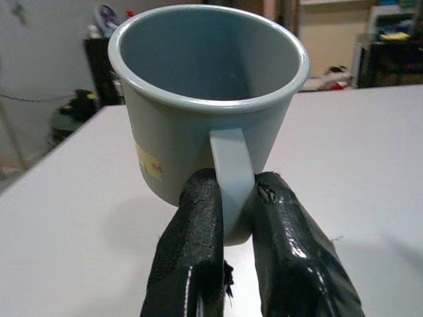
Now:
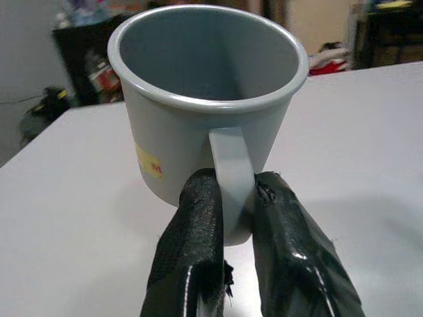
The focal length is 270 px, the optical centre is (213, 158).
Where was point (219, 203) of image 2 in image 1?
on the gripper
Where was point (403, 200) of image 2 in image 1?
[340, 185]
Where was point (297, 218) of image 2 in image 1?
on the gripper
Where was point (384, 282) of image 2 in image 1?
hidden
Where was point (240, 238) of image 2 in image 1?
on the gripper
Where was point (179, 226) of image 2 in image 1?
on the gripper
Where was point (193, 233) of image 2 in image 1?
on the gripper
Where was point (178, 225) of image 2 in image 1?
on the gripper
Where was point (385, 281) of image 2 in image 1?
hidden
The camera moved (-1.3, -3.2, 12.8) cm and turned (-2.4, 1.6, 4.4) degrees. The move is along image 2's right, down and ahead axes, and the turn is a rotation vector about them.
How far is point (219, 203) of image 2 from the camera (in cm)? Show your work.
Same point in image 1: it moves with the camera, so can't triangulate
Depth ≈ 7.4 cm
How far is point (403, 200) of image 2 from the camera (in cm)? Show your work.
Same point in image 1: (340, 185)
Lens distortion: small
Without the rotation = (340, 185) rotated by (2.4, -1.6, -4.4) degrees = (332, 164)
Shift in x = 332 - 403 = -71 px
Pixels from centre = 332 - 213 = 119 px
Depth = (focal length · move right - pixels from centre · move ahead) / shift = (270 · (-1.3) - 119 · 12.8) / (-71) = (-351 - 1523.2) / (-71) = -1874.2 / (-71) = 26.4 cm
